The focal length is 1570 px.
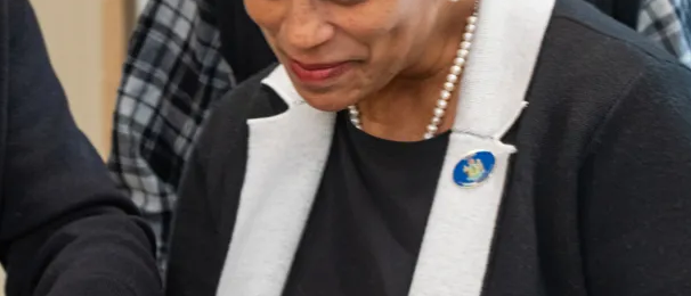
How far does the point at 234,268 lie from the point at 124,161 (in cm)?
58

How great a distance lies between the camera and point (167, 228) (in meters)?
2.19

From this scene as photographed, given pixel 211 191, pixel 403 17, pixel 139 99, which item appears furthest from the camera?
pixel 139 99

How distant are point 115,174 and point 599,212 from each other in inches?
35.8

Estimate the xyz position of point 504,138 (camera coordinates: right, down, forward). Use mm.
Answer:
(150, -9, 1493)

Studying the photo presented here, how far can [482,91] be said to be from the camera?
1.49 m

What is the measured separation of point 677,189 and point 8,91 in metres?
0.77

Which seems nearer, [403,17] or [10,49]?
[403,17]

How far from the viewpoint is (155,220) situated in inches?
85.5

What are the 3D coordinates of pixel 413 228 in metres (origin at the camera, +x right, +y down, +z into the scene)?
(0.07, 0.08, 1.54)

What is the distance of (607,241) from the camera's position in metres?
1.43

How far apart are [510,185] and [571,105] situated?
94 mm

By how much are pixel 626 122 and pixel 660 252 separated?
120mm

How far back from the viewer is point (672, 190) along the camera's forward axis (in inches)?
55.7

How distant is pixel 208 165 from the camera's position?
5.59 feet

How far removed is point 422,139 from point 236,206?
23 centimetres

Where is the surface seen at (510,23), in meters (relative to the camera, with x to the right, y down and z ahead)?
(0.16, -0.12, 1.51)

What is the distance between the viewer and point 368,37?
1425 mm

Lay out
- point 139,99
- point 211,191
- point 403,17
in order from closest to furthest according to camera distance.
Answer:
1. point 403,17
2. point 211,191
3. point 139,99

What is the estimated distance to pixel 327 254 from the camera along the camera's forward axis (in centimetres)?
159

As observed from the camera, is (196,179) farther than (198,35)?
No

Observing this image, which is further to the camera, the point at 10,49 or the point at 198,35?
the point at 198,35

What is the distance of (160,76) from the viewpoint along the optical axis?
2.14 metres
